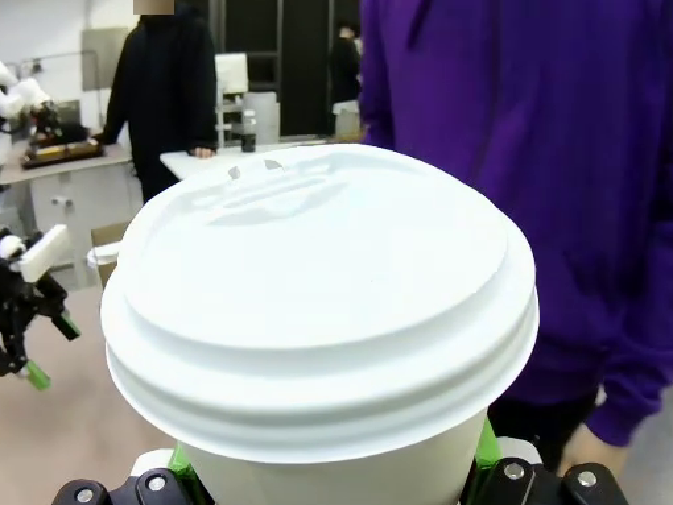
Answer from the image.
(1) Figure out the depth difference between the spot at pixel (312, 7) and the closer spot at pixel (586, 32)
Report lengths in m.
Solution: 6.10 m
(2) distance from camera to the spot at pixel (231, 83) in m?
Solution: 4.96 m
(3) distance camera the spot at pixel (40, 402)
Report lengths in m.
Solution: 0.56 m
(4) distance from camera to the spot at pixel (34, 15) in m?
Solution: 4.68 m
(5) What's the z-distance of the spot at pixel (305, 69) from the camera in m?
Solution: 6.68 m
(6) For this image, determine the depth of the spot at pixel (13, 25). Report lengths in m.
Solution: 4.58 m
